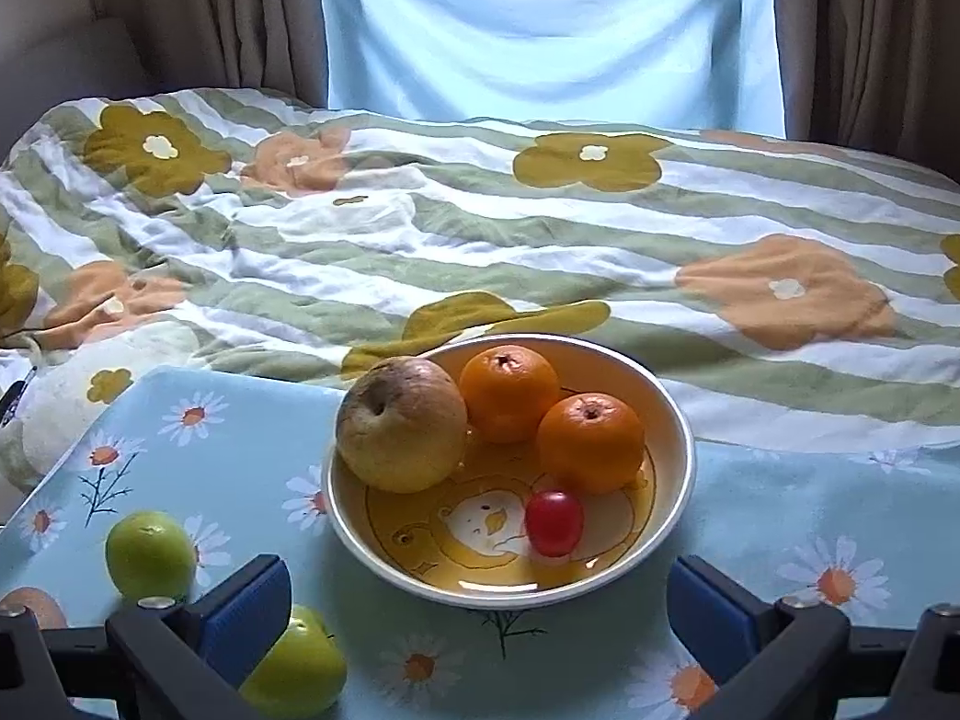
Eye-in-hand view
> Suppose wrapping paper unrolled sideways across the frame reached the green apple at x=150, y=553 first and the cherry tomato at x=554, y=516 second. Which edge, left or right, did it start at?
Left
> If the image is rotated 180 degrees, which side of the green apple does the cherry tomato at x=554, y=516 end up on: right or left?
Left
